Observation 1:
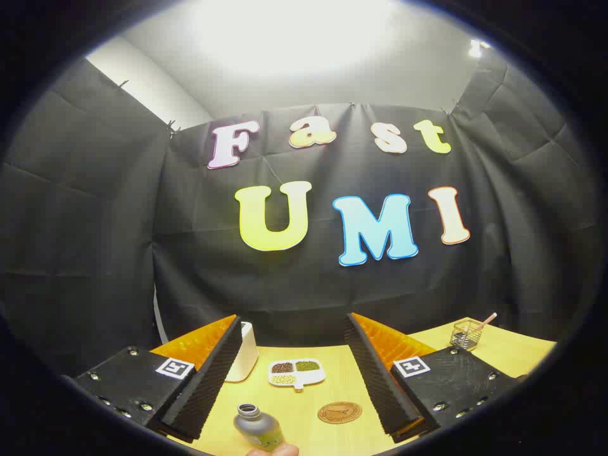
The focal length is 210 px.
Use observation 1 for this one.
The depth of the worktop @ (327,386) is 13.8 inches.
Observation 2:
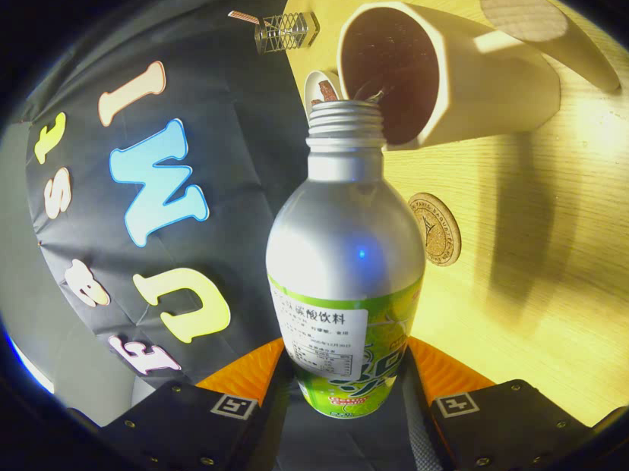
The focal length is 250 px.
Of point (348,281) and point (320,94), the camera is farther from point (320,94).
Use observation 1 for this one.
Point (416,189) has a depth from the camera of 30.4 inches.
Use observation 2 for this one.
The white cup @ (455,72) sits 2.2 inches from the camera.
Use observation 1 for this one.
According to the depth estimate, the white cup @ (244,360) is 15.8 inches from the camera.
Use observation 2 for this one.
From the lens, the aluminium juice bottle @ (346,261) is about 2.9 inches away.
